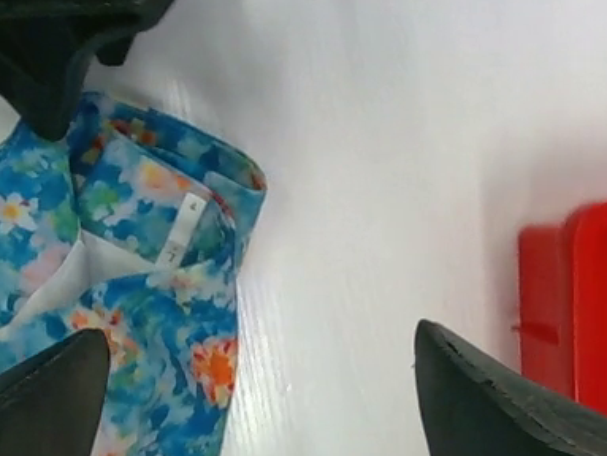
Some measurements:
<question>Tell me how far into the scene the surface at x=62, y=89 sits, measured from the camera. Measure in centimetres. Answer in JSON.</question>
<answer>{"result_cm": 24.1}</answer>
<question>Which sits closer to the camera, the surface at x=236, y=110 or the surface at x=143, y=393, in this frame? Answer in JSON.</question>
<answer>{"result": "surface at x=143, y=393"}</answer>
<question>depth of the surface at x=357, y=5
Measure in centimetres. Answer in JSON.</question>
<answer>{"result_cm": 34.0}</answer>
<question>Guess how far the surface at x=262, y=124 is from the lens. Measure in centimetres. Answer in JSON.</question>
<answer>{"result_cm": 33.2}</answer>
<question>Along the viewing direction, how far away is the surface at x=542, y=32 in centimetres? Answer in JSON.</question>
<answer>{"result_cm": 36.7}</answer>
<question>The surface at x=571, y=114 — depth in centimetres? Answer in JSON.</question>
<answer>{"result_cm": 37.5}</answer>
<question>How far apart are the surface at x=357, y=5 and the surface at x=62, y=89 in real space, point to point in centimetres? Answer in JSON.</question>
<answer>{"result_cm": 17.0}</answer>
